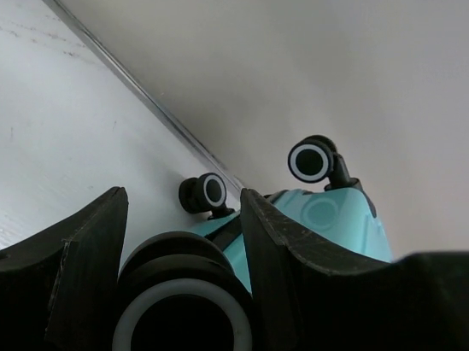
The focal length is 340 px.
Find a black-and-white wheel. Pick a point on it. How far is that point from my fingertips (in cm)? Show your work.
Where the fingertips would meet: pixel (184, 195), depth ~ 14.9 cm
Black-and-white wheel: pixel (184, 307), depth ~ 10.8 cm
Forward = object depth - fingertip depth = 10.8 - 14.9 = -4.1 cm
Right of the fingertips ~ 0.2 cm
Down from the fingertips ~ 3.2 cm
Total distance = sqrt(forward**2 + right**2 + down**2) = sqrt((-4.1)**2 + 0.2**2 + 3.2**2) = 5.2 cm
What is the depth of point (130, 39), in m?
0.45
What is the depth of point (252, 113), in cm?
51.9
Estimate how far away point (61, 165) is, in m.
0.35
